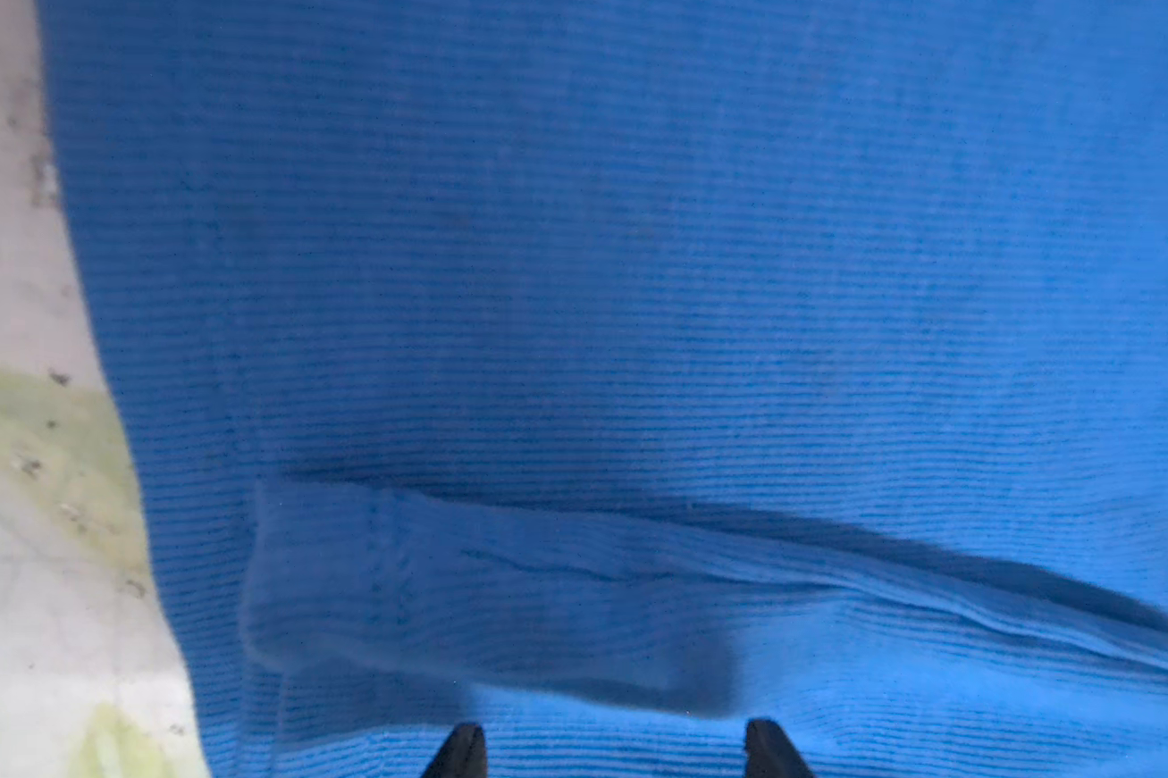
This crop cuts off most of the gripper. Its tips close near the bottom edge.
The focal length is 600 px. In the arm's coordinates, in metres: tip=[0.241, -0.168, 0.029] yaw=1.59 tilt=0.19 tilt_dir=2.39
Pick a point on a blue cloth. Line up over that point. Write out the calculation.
Blue cloth: pixel (810, 313)
Where the gripper would land: (606, 718)
Offset right in the picture: about 0.031 m
Offset up in the picture: about 0.063 m
Picture right, in the arm's axes = (cos(yaw), sin(yaw)) = (cos(1.59), sin(1.59)) = (-0.019, 1.000)
Picture up, in the arm's axes = (-sin(yaw), cos(yaw)) = (-1.000, -0.019)
Move = offset right * picture right + offset up * picture up = 0.031 * (-0.019, 1.000) + 0.063 * (-1.000, -0.019) = (-0.064, 0.030) m
New position = tip + move = (0.241, -0.168) + (-0.064, 0.030) = (0.177, -0.138) m
Length of the move = sqrt((-0.064)^2 + 0.030^2) = 0.071 m
Lined up before moving (within 0.02 m)? 0.071 >= 0.02, so no
